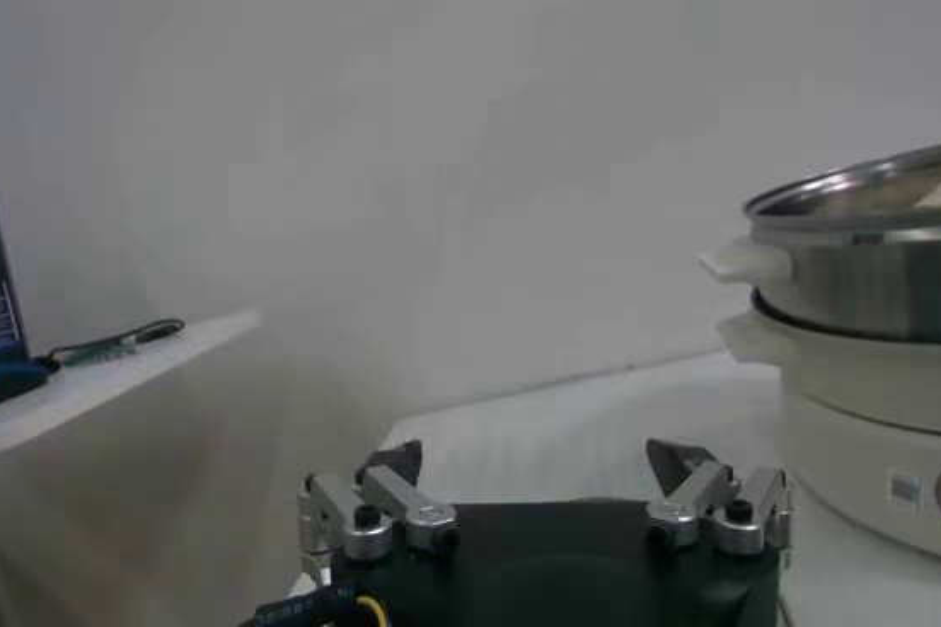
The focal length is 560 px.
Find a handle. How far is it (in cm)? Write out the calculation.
Location: (745, 261)
Endpoints: (699, 261), (791, 261)
Size in pixels = 791 − 699 = 92 px
Actual size ≈ 6.5 cm
Distance from the camera = focal length × actual size ÷ size in pixels = 560 × 6.5 ÷ 92 = 39.6 cm
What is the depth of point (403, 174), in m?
0.727
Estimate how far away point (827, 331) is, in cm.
34.2
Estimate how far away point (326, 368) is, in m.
0.811
